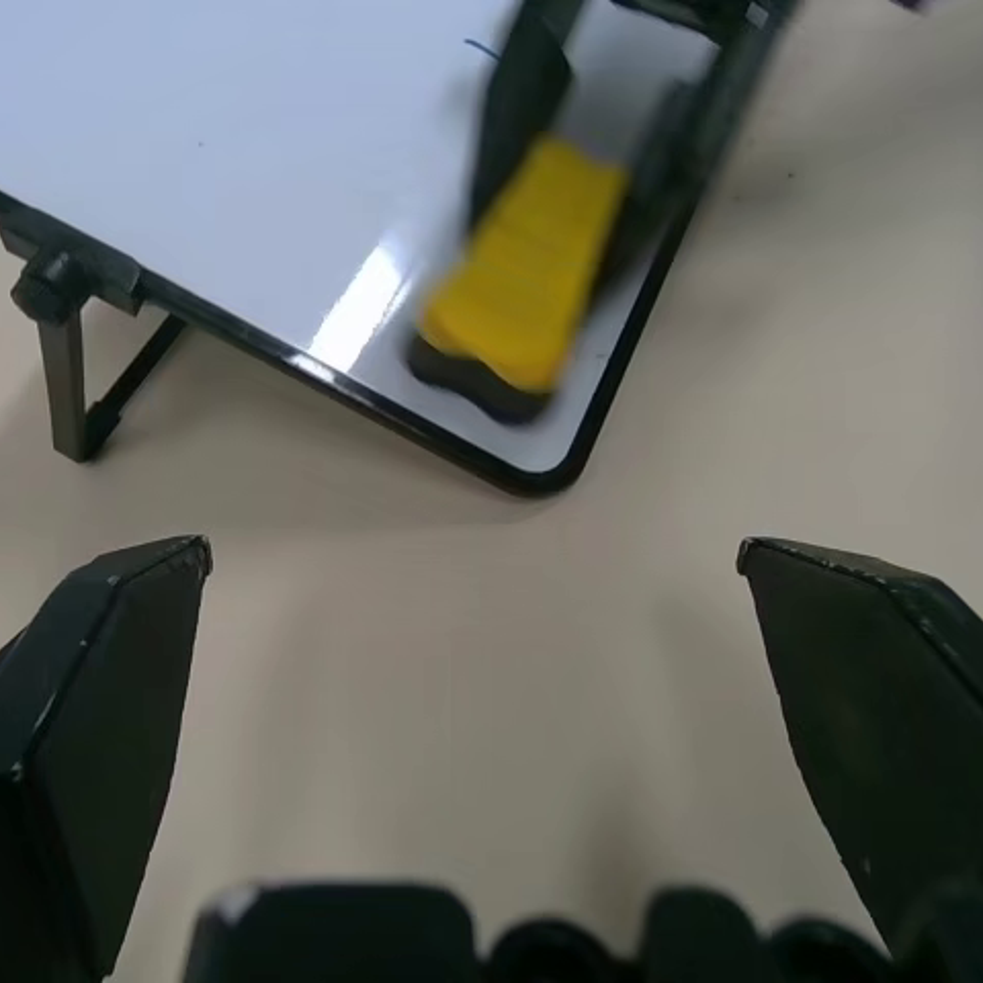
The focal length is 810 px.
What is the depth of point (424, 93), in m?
0.215
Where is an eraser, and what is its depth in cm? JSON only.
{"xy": [527, 259], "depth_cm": 17.4}
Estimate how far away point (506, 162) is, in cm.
18.2
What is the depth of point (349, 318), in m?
0.186
